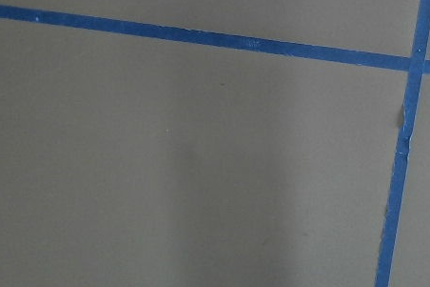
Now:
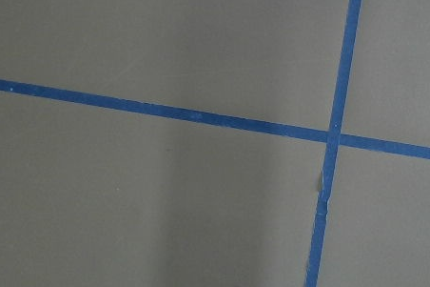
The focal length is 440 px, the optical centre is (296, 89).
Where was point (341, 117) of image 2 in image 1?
[425, 41]
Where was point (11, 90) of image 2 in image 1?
[37, 19]
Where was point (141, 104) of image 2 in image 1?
[188, 32]
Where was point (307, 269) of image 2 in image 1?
[386, 214]
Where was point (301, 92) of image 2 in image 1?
[377, 11]
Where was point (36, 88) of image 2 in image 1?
[65, 16]
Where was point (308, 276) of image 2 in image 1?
[387, 222]
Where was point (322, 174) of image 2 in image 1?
[402, 108]
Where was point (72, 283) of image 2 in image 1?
[123, 234]
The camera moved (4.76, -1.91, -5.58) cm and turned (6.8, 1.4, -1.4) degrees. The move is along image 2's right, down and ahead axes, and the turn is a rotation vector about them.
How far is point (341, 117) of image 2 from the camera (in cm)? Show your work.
In image 1: (425, 41)
Lens distortion: small
With the camera's turn undone = (425, 41) rotated by (-6.8, -1.4, 1.4) degrees = (413, 97)
Disparity in x = 413 - 341 = 72 px
Pixels from centre = 413 - 296 = 117 px
Depth = (focal length * move right - pixels from centre * move ahead) / disparity = (440 * 4.76 - 117 * (-5.58)) / 72 = (2094.4 - (-652.86)) / 72 = 2747.26 / 72 = 38.2 cm
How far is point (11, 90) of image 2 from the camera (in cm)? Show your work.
In image 1: (37, 19)
Lens distortion: small
With the camera's turn undone = (37, 19) rotated by (-6.8, -1.4, 1.4) degrees = (27, 65)
Disparity in y = 65 - 90 = -25 px
Pixels from centre = 65 - 89 = -24 px
Depth = (focal length * move down - pixels from centre * move ahead) / disparity = (440 * (-1.91) - (-24) * (-5.58)) / (-25) = (-840.4 - 133.92) / (-25) = -974.32 / (-25) = 39.0 cm
